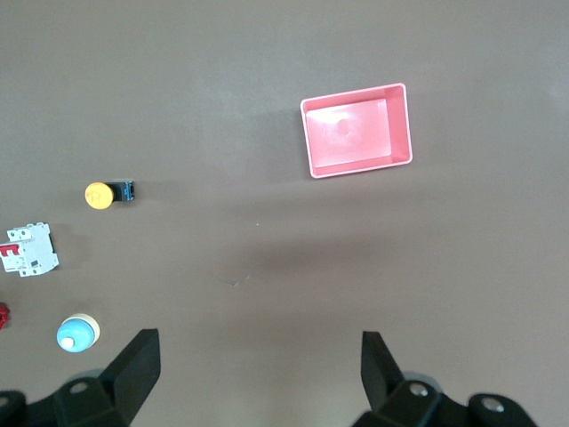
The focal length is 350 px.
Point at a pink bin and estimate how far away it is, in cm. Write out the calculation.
Pixel: (356, 131)
Endpoints: (306, 139), (407, 122)
Span in the image = sqrt((407 - 306)**2 + (139 - 122)**2) = 102 px
Physical span ~ 15.3 cm
Depth = focal length * physical span / span in the image = 350 * 15.3 / 102 = 52.5 cm
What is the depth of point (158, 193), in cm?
56.4
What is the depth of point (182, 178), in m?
0.559
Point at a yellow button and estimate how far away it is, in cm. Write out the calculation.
Pixel: (100, 196)
Endpoints: (85, 196), (113, 196)
Span in the image = 113 - 85 = 28 px
Physical span ~ 3.9 cm
Depth = focal length * physical span / span in the image = 350 * 3.9 / 28 = 48.8 cm
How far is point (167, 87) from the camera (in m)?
0.532
